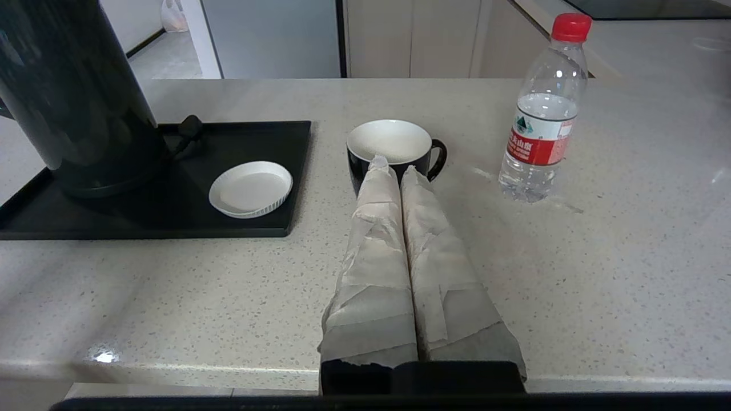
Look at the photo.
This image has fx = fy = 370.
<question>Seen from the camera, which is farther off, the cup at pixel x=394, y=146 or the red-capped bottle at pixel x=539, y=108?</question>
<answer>the cup</answer>
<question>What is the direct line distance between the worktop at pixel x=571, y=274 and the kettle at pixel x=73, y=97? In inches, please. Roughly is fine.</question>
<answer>22 inches</answer>
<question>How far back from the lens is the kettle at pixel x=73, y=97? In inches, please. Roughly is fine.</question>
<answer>16 inches</answer>
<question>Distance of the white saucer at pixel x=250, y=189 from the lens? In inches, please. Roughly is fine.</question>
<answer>19 inches</answer>
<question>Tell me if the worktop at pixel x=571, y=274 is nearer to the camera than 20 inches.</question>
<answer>yes</answer>
